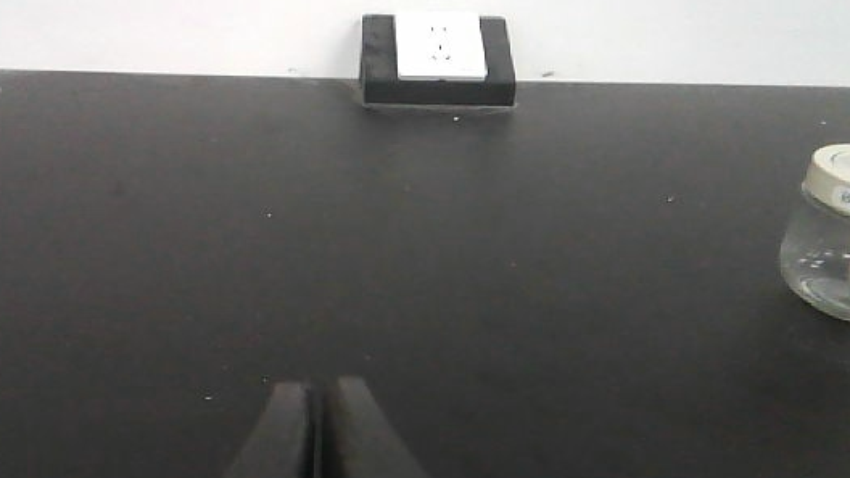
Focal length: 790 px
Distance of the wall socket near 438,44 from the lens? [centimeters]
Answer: Estimated at 78.3 cm.
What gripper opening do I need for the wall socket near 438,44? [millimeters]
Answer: Around 86 mm across.
